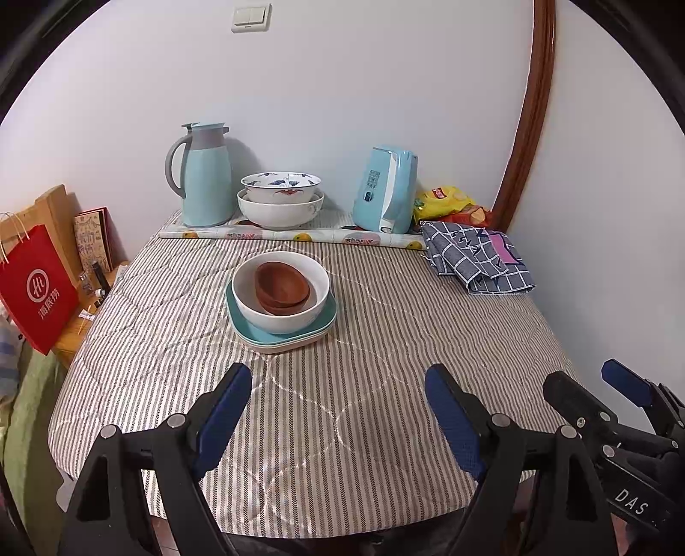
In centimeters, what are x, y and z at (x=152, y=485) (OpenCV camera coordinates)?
(-19.2, 19.5, 16.6)

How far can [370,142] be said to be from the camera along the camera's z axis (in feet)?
1.931

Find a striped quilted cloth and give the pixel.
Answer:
(385,342)

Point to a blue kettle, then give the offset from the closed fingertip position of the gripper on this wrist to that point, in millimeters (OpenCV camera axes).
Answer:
(385, 192), offset (102, -260, 400)

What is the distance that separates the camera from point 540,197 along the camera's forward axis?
56.3cm

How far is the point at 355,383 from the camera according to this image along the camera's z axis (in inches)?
12.13

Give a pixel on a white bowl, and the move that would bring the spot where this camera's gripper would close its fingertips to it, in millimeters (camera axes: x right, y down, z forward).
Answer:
(296, 319), offset (-47, -10, 157)

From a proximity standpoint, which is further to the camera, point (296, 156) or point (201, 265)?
point (296, 156)

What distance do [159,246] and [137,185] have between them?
0.304 meters

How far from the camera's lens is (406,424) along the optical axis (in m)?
0.273

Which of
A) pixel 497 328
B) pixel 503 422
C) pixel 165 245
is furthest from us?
pixel 165 245

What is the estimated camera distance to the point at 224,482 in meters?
0.195

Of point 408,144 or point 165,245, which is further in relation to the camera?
point 408,144

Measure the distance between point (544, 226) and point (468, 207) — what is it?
25.6 cm

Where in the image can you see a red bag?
(34, 286)

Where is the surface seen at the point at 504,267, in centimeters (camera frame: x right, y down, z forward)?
(38.6, -6.8, 52.2)

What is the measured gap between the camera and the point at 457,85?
0.481m

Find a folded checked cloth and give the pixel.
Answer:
(475, 256)

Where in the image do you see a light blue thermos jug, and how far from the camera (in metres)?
(204, 175), 0.465 metres

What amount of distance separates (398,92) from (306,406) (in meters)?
0.702

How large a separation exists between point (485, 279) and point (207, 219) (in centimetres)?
63.2

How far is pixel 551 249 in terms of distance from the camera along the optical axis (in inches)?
21.58

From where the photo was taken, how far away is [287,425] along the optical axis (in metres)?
0.256
